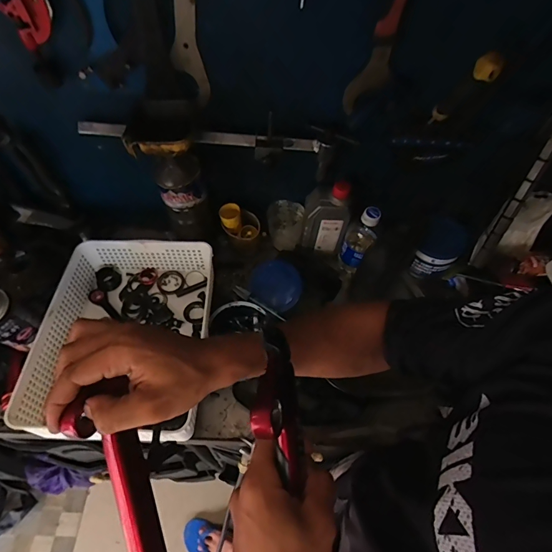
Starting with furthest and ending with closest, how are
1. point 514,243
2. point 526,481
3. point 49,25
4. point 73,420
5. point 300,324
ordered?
point 514,243 → point 49,25 → point 300,324 → point 73,420 → point 526,481

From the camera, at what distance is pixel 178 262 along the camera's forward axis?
27.91 inches

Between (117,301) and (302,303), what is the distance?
0.350m

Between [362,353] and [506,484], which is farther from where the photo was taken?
[362,353]

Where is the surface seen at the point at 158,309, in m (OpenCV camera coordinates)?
(-0.212, 0.061, 0.672)

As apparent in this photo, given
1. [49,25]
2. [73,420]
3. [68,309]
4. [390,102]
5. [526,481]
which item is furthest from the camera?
[68,309]

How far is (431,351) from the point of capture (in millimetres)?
357

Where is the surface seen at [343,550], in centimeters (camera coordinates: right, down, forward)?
(7.7, 31.0, 41.5)

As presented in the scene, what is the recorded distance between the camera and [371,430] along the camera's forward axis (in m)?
0.604

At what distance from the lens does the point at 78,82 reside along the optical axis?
0.528m

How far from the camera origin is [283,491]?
266 millimetres

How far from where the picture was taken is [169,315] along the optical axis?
0.662 m

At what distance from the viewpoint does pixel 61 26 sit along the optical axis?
0.474m

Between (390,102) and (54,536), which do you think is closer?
(390,102)

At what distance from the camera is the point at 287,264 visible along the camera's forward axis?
0.726m

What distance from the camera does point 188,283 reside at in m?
0.712

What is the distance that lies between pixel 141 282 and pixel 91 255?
10.1 cm

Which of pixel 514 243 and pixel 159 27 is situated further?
pixel 514 243

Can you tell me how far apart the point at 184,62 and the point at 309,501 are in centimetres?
53.5

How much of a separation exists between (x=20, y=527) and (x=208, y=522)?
60.6cm

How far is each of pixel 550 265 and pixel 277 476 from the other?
65.0 cm

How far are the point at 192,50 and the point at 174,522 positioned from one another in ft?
4.407

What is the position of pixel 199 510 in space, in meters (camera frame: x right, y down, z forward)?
(-0.264, 0.807, 1.266)
